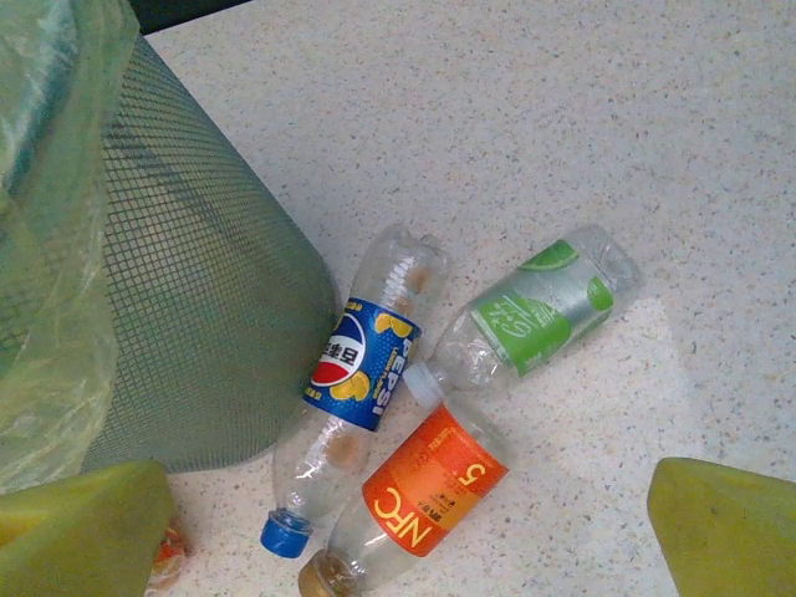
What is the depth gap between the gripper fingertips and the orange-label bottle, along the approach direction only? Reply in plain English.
139 millimetres.

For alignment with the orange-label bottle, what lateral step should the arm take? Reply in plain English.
My estimate is 21 millimetres to the right.

